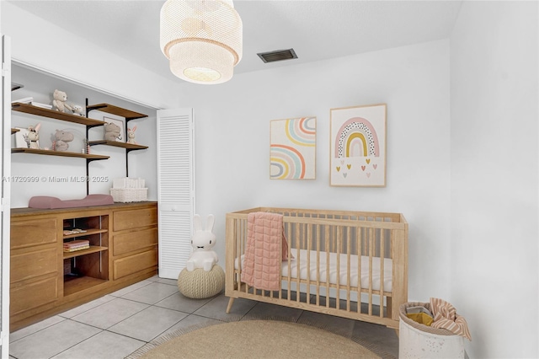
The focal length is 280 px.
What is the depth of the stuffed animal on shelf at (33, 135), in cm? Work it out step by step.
Endpoints: (38, 123), (37, 148)
Actual span: about 24.0 cm
Span in the image = sqrt((38 - 37)^2 + (148 - 123)^2) = 25 px
Distance from the camera = focal length * actual span / span in the image = 280 * 24.0 / 25 = 268.8 cm
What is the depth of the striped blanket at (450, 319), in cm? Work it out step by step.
Endpoints: (430, 298), (470, 340)
Actual span: about 32.3 cm
Span in the image = sqrt((470 - 430)^2 + (340 - 298)^2) = 58 px
Distance from the camera = focal length * actual span / span in the image = 280 * 32.3 / 58 = 155.9 cm
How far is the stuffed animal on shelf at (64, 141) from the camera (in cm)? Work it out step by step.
Endpoints: (51, 139), (73, 139)
Actual span: about 22.7 cm
Span in the image = 73 - 51 = 22 px
Distance from the camera = focal length * actual span / span in the image = 280 * 22.7 / 22 = 288.9 cm
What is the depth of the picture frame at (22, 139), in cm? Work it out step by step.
Endpoints: (21, 128), (21, 148)
Actual span: about 18.3 cm
Span in the image = 148 - 128 = 20 px
Distance from the camera = focal length * actual span / span in the image = 280 * 18.3 / 20 = 256.2 cm
